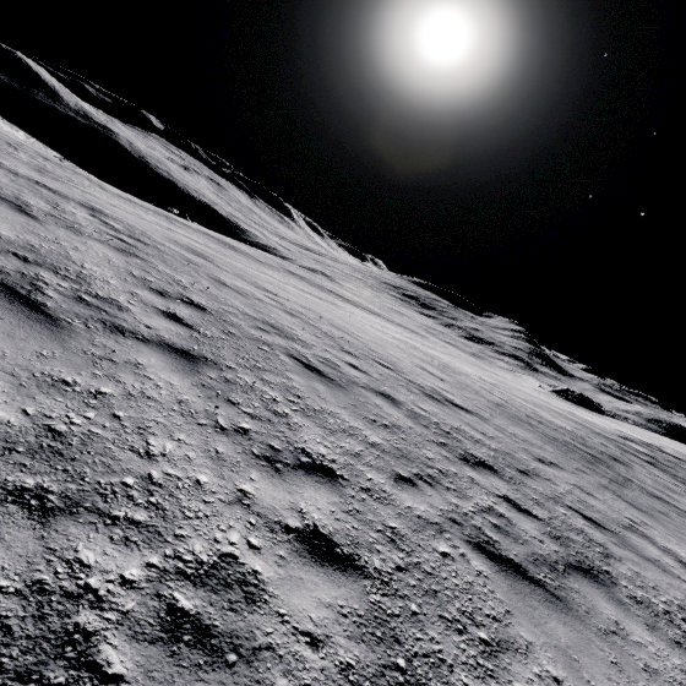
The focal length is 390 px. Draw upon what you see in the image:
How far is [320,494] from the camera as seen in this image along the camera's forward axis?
3.58m

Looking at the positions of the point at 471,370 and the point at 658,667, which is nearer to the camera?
the point at 658,667

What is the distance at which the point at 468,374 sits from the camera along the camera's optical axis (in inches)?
797

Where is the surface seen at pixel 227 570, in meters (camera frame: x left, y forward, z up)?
(0.72, 2.34, -1.41)

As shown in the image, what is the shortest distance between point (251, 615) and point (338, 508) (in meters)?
1.44

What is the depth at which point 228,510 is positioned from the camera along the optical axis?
2.81m

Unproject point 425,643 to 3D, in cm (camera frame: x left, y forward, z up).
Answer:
(-57, 260, -207)

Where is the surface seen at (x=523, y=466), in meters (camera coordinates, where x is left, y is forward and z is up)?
(-3.75, 8.13, -2.59)

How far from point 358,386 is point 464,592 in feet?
14.2

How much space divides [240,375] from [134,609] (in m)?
3.37

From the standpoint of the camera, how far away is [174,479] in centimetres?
281

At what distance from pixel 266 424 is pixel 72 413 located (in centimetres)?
186

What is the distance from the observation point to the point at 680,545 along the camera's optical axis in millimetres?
8584

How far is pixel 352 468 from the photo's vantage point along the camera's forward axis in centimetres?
433

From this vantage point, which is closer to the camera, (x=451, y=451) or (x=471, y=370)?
(x=451, y=451)

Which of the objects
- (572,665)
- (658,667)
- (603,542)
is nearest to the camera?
(572,665)

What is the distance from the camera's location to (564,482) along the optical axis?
8.61m

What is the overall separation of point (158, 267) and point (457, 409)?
25.0 ft

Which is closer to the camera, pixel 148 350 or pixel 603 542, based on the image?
pixel 148 350

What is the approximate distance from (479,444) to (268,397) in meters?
5.02

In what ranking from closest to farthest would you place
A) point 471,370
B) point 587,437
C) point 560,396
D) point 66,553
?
point 66,553
point 587,437
point 471,370
point 560,396

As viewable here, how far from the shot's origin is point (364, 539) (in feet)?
10.8

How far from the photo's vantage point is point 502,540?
180 inches
